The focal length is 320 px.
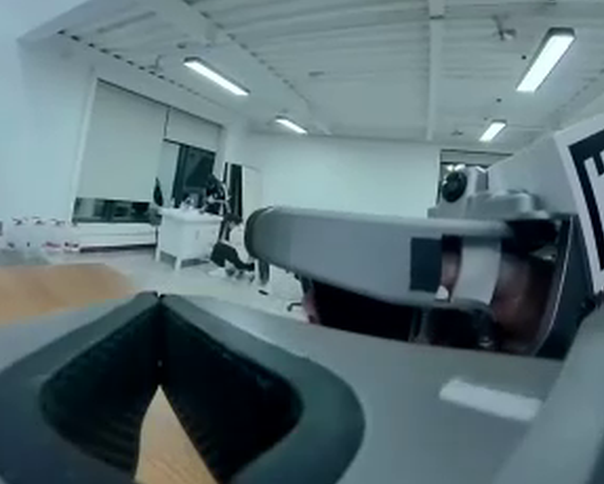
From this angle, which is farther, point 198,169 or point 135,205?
point 198,169

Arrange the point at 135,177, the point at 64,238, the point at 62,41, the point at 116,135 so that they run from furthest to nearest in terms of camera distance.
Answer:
the point at 135,177 > the point at 116,135 > the point at 64,238 > the point at 62,41

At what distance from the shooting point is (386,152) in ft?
21.310

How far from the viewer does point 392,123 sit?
224.36 inches

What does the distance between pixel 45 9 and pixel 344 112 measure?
4818mm

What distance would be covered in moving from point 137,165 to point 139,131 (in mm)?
580

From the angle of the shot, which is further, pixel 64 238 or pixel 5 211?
pixel 64 238

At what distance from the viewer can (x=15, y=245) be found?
2718mm

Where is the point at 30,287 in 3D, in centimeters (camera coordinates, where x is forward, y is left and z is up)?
(62.0, 64.2, -16.4)

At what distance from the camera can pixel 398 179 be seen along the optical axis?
6504 mm

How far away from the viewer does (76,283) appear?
30.00 inches

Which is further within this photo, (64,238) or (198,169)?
(198,169)

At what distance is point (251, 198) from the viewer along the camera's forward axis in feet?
22.924

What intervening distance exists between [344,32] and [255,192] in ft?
15.479

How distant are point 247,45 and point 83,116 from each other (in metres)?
2.362

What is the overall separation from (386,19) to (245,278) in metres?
4.001

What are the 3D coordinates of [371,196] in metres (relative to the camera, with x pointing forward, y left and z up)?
(6.635, -1.361, 0.835)

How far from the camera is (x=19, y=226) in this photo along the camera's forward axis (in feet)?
8.940

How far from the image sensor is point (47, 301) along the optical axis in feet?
1.967

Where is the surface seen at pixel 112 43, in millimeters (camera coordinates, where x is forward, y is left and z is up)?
(2878, 2167, 2416)

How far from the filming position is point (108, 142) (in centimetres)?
392.4

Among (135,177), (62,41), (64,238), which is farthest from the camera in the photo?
(135,177)

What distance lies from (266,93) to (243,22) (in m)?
1.975
